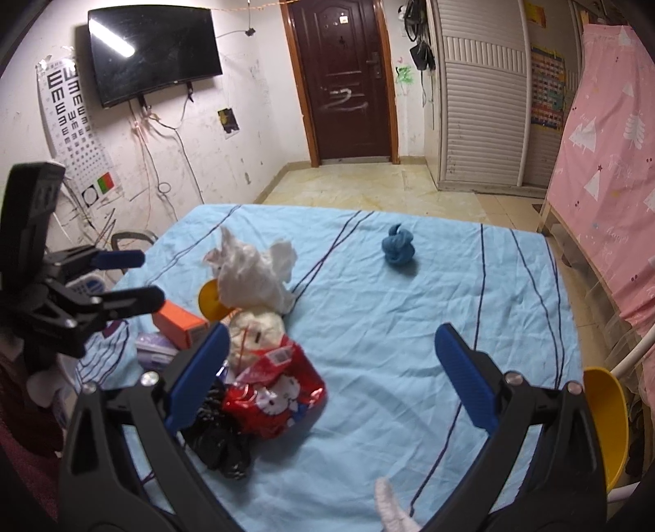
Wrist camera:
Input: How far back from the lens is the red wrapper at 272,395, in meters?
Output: ~0.132 m
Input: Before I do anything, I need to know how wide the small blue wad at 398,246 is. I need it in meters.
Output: ~0.031 m
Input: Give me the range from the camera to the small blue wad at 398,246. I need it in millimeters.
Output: ~235 mm
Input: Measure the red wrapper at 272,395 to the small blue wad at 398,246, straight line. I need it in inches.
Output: ~6.7 in
